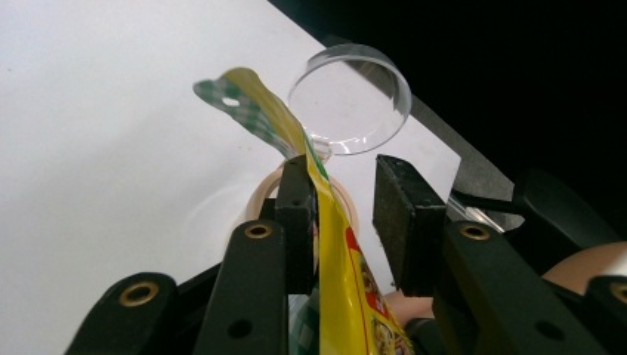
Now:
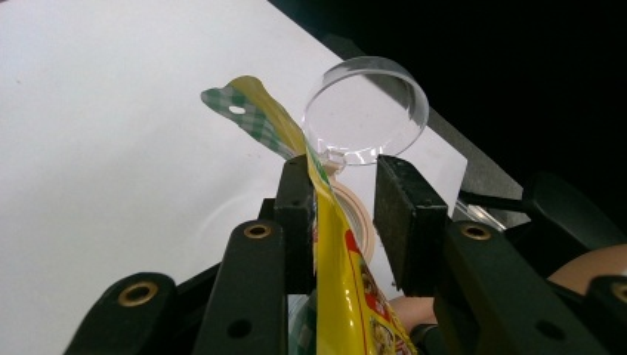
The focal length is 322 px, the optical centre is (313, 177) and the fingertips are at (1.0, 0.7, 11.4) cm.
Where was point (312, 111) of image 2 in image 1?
[296, 99]
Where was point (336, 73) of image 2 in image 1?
[319, 59]
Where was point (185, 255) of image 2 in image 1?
[174, 244]
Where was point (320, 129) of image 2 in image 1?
[305, 118]
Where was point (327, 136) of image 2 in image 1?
[312, 125]
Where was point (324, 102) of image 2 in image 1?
[308, 90]
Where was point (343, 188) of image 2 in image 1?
[332, 181]
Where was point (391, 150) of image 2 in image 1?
[374, 140]
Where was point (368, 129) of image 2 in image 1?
[353, 119]
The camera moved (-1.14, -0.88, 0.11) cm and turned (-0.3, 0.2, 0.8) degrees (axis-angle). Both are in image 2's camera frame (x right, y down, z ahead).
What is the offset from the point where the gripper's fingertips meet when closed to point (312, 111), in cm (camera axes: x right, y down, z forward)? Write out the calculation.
Match in image 1: (296, 99)
Lens distortion: small
Corrected for the turn = (296, 99) rotated by (0.3, -0.2, -0.8) degrees = (294, 97)
Disparity in x = 294 - 312 = -18 px
Pixels from centre = 294 - 313 = -19 px
Depth = (focal length * move right - pixels from centre * move ahead) / disparity = (322 * (-1.14) - (-19) * 0.11) / (-18) = (-367.08 - (-2.09)) / (-18) = -364.99 / (-18) = 20.3 cm
Right of the camera = (x - centre x) * depth / focal length = (312 - 313) * 20.3 / 322 = -0.1 cm
Down from the camera = (y - centre y) * depth / focal length = (111 - 177) * 20.3 / 322 = -4.2 cm
From the fingertips = (right, down, depth) - fingertips = (-0.1, -4.2, 20.3) - (1.0, 0.7, 11.4) = (-1.1, -4.9, 8.9) cm
If I closed now, would that point be between the fingertips? no
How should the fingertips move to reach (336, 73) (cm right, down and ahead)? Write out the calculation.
Match in image 1: (319, 59)
Lens distortion: small
Corrected for the turn = (319, 59) rotated by (0.3, -0.2, -0.8) degrees = (316, 57)
Disparity in x = 316 - 336 = -20 px
Pixels from centre = 316 - 313 = 3 px
Depth = (focal length * move right - pixels from centre * move ahead) / disparity = (322 * (-1.14) - 3 * 0.11) / (-20) = (-367.08 - 0.33) / (-20) = -367.41 / (-20) = 18.4 cm
Right of the camera = (x - centre x) * depth / focal length = (336 - 313) * 18.4 / 322 = 1.3 cm
Down from the camera = (y - centre y) * depth / focal length = (73 - 177) * 18.4 / 322 = -5.9 cm
From the fingertips = (right, down, depth) - fingertips = (1.3, -5.9, 18.4) - (1.0, 0.7, 11.4) = (0.3, -6.6, 7.0) cm
If I closed now, would that point be between the fingertips? no
